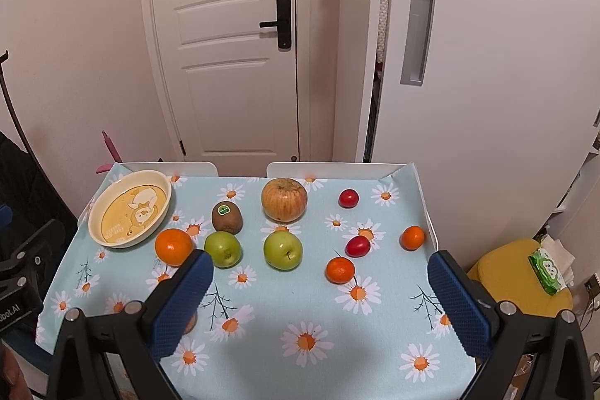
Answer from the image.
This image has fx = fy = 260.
Q: Tell me how wide the large yellowish apple @ (282,196) is.
A: 70 mm
Q: Which is nearer to the camera, would you say: the light blue daisy-print cloth or the large yellowish apple @ (282,196)?
A: the light blue daisy-print cloth
Q: How far back from the lens is the small red fruit @ (358,246)?
A: 349 mm
